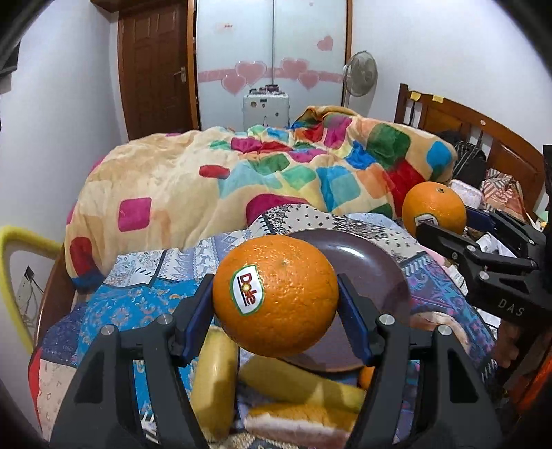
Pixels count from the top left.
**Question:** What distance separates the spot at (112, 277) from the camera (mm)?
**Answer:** 295 millimetres

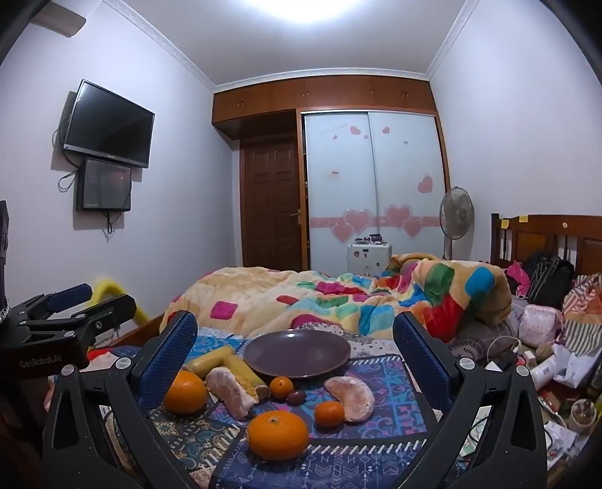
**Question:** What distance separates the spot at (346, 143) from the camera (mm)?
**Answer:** 2111 millimetres

